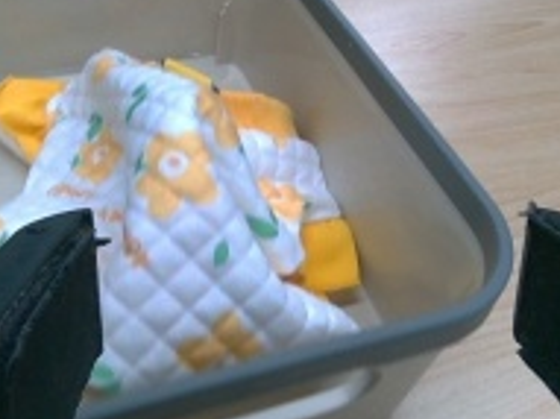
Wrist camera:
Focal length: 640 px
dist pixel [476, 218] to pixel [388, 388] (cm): 6.2
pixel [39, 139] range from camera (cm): 30.9
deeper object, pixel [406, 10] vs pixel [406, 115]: pixel [406, 10]
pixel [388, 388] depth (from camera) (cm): 20.4
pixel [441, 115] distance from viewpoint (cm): 39.1
